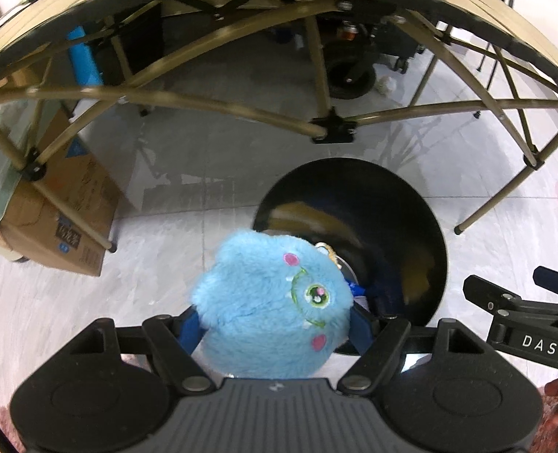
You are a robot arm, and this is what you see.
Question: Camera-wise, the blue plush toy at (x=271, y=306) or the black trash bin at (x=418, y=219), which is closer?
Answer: the blue plush toy

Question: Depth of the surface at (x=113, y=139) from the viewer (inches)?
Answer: 25.8 inches

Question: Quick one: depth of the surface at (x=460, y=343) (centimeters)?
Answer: 7.6 centimeters

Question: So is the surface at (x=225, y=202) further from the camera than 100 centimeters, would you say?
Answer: no

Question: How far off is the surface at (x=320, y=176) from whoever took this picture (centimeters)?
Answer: 32.9 centimeters

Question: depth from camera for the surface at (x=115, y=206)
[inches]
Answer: 22.3 inches

